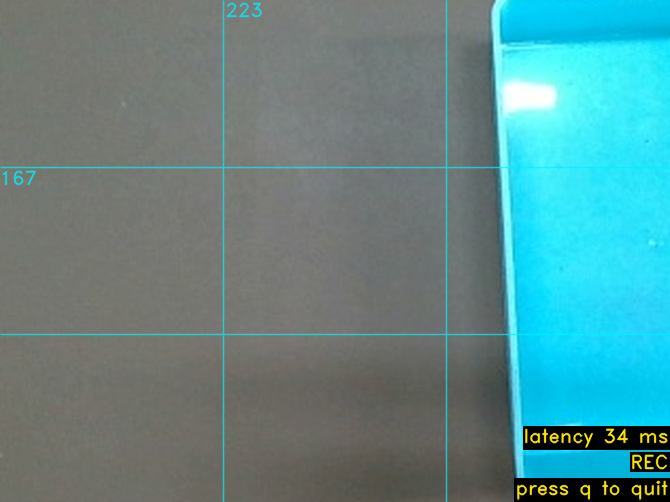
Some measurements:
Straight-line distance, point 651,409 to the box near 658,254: 11.5 centimeters.
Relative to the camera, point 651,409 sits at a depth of 58.1 centimeters.
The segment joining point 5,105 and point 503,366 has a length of 39.8 centimeters.
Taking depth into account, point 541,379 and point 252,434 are 21.6 centimeters apart.
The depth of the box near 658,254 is 57.5 centimeters.
